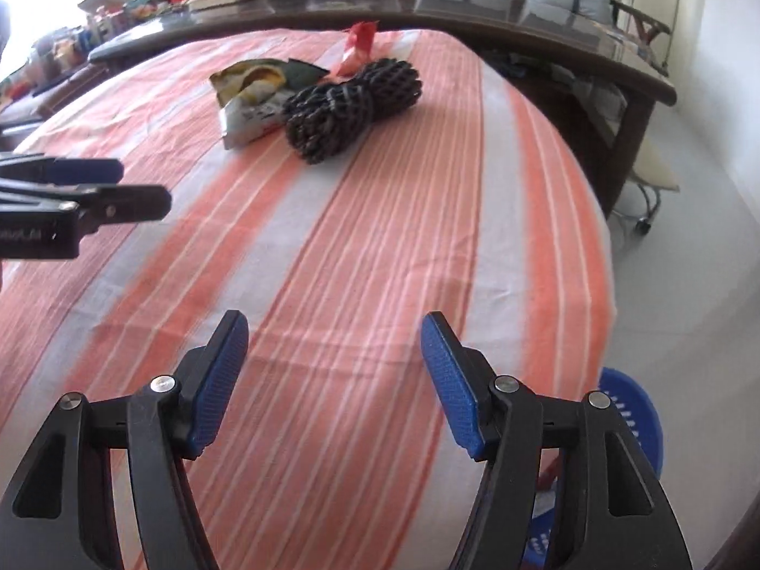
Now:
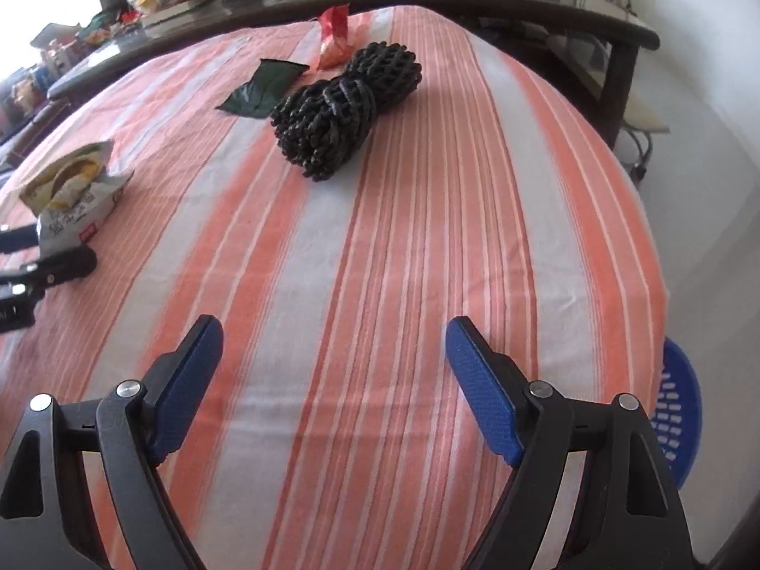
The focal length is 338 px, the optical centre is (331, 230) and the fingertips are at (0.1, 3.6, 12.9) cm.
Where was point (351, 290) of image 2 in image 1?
[316, 250]
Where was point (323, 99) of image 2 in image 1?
[326, 97]
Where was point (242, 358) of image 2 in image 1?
[215, 292]
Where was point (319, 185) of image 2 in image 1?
[311, 168]
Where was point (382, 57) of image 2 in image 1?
[386, 71]
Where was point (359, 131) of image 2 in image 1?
[353, 128]
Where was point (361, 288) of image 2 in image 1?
[325, 251]
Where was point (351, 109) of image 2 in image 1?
[347, 108]
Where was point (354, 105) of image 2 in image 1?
[351, 105]
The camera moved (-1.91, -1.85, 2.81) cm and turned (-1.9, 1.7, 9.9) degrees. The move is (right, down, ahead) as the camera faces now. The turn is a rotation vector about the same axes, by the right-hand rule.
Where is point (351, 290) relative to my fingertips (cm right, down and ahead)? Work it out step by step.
In image 1: (316, 250)
Lens distortion: small
With the camera's turn undone = (316, 250) rotated by (1.9, -1.7, -9.9) degrees = (309, 242)
Disparity in y = 242 - 290 = -48 px
Pixels from centre = 242 - 230 = 12 px
Depth = (focal length * move down - pixels from centre * move ahead) / disparity = (338 * (-1.85) - 12 * 2.81) / (-48) = (-625.3 - 33.72) / (-48) = -659.02 / (-48) = 13.7 cm
Right of the camera = (x - centre x) * depth / focal length = (351 - 331) * 13.7 / 338 = 0.8 cm
Down from the camera = (y - centre y) * depth / focal length = (290 - 230) * 13.7 / 338 = 2.4 cm
From the fingertips = (right, down, depth) - fingertips = (0.8, 2.4, 13.7) - (0.1, 3.6, 12.9) = (0.7, -1.2, 0.8) cm
Between the fingers? maybe
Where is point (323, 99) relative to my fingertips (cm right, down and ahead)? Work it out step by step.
In image 1: (326, 97)
Lens distortion: small
With the camera's turn undone = (326, 97) rotated by (1.9, -1.7, -9.9) degrees = (292, 87)
Disparity in x = 292 - 323 = -31 px
Pixels from centre = 292 - 331 = -39 px
Depth = (focal length * move right - pixels from centre * move ahead) / disparity = (338 * (-1.91) - (-39) * 2.81) / (-31) = (-645.58 - (-109.59)) / (-31) = -535.99 / (-31) = 17.3 cm
Right of the camera ≈ -0.5 cm
Down from the camera ≈ -7.0 cm
From the fingertips = (right, down, depth) - fingertips = (-0.5, -7.0, 17.3) - (0.1, 3.6, 12.9) = (-0.6, -10.6, 4.4) cm
Between the fingers? no
